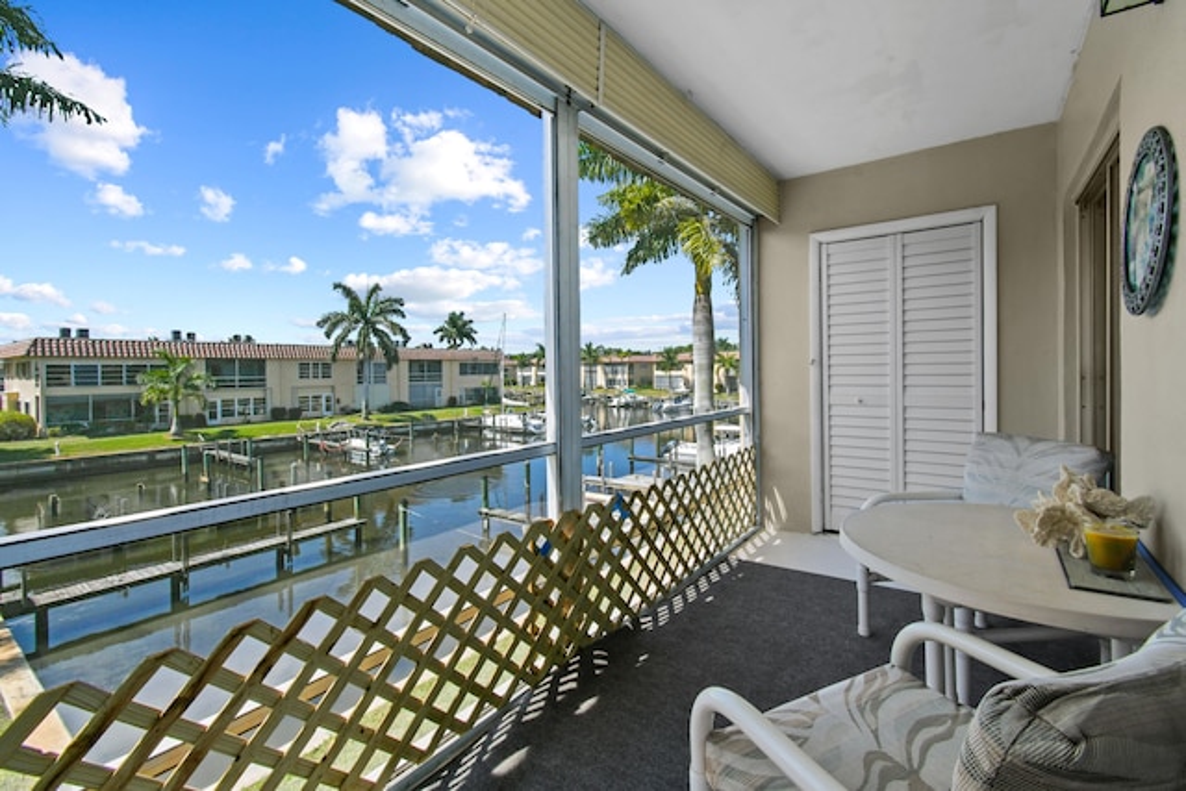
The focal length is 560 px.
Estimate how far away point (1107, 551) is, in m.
1.454
